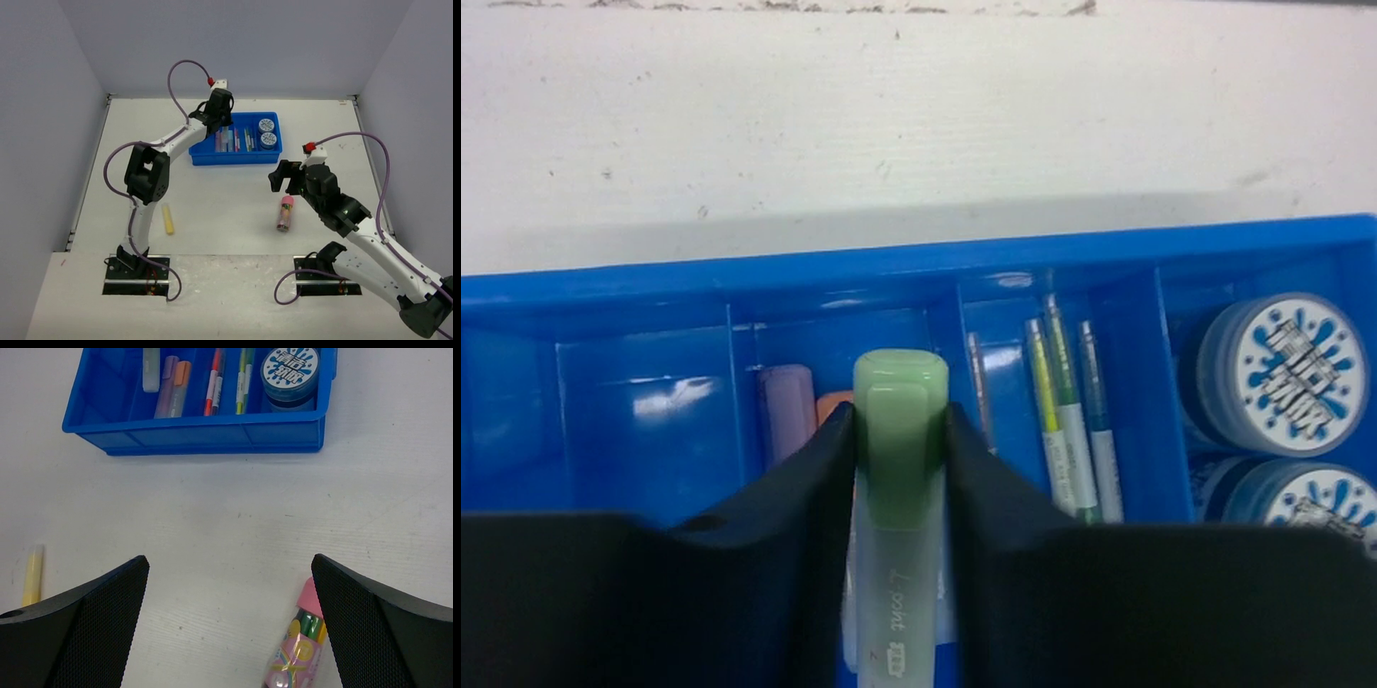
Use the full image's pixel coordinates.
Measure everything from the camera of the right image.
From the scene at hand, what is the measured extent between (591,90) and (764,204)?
0.294 feet

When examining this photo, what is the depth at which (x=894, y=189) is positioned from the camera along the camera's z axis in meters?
0.266

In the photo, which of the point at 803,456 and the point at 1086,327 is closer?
the point at 803,456

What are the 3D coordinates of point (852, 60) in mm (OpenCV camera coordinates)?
(-36, -139, 268)

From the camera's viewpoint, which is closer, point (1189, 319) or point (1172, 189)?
point (1189, 319)

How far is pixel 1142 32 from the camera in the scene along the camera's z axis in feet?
0.976

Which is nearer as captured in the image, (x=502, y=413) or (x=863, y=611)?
(x=863, y=611)

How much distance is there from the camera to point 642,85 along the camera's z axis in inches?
9.82

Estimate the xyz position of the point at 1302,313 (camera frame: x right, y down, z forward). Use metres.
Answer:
(0.145, -0.014, 0.214)

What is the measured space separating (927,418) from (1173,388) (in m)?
0.126

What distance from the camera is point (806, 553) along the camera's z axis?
0.082 metres

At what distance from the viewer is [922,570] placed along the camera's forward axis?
15.1 cm

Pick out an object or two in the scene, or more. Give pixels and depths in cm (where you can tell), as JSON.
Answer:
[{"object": "green marker", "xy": [899, 487], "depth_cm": 14.1}, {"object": "tray", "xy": [632, 296], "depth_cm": 16.5}, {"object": "orange marker", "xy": [827, 402]}, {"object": "purple marker", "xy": [788, 410], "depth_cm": 22.7}]

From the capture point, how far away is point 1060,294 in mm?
265

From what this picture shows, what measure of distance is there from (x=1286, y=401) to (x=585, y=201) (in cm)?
30.1

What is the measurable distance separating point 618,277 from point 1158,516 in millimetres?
221

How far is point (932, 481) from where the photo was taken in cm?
14.2

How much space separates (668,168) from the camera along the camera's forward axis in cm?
24.9
